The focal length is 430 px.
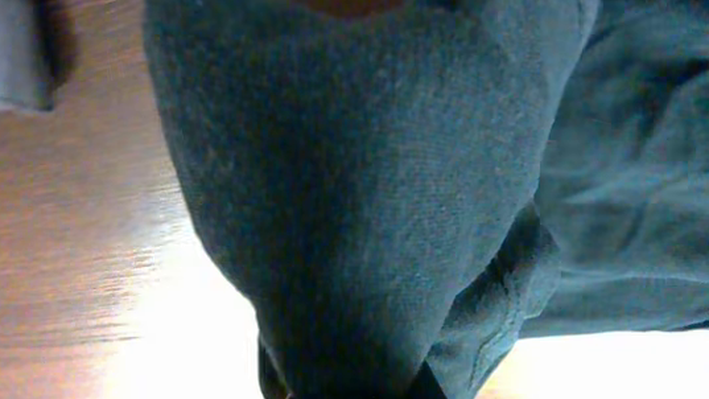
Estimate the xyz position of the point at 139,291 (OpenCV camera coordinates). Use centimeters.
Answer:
(-11.0, 4.7, 22.4)

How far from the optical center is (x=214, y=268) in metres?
0.212

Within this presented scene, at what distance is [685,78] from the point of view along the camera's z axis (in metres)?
0.116

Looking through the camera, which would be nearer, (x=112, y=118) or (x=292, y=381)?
(x=292, y=381)

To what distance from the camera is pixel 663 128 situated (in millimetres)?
117

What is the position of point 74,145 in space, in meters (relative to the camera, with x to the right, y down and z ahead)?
(-0.114, -0.022, 0.177)

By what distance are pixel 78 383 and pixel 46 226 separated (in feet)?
0.422

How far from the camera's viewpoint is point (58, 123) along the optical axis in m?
0.172

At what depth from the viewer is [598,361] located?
0.239 m

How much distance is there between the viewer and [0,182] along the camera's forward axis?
0.624 ft

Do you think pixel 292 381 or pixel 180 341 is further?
pixel 180 341

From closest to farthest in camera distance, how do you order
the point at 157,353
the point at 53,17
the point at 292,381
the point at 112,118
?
1. the point at 292,381
2. the point at 53,17
3. the point at 112,118
4. the point at 157,353

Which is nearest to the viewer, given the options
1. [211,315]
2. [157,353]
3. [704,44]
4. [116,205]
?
[704,44]

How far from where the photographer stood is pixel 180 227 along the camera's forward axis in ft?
0.652

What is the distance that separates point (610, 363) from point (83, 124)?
29.1cm

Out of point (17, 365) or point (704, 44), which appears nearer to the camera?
point (704, 44)

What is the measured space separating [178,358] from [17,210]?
116 millimetres

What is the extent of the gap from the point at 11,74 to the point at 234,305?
137 mm

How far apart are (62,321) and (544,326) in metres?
0.256

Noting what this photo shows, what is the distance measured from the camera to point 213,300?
0.740ft

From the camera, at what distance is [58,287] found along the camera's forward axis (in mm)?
226

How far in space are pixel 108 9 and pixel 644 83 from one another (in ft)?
0.566

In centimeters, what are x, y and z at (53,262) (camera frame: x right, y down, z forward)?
(-14.8, 3.1, 21.6)
